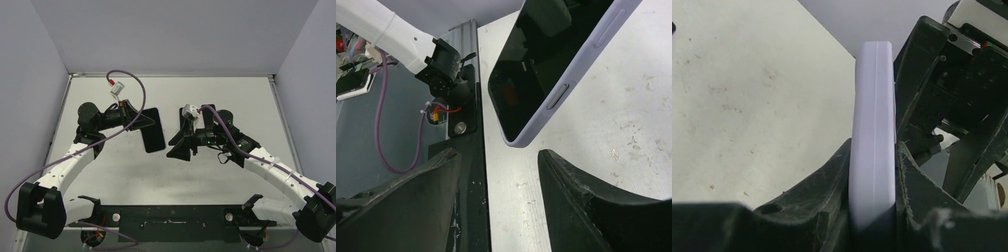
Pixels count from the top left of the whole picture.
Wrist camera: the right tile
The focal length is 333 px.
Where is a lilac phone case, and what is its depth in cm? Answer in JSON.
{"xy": [872, 97], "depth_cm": 10.5}
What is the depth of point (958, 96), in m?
0.26
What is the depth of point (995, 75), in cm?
24.0
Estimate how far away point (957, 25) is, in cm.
24.1
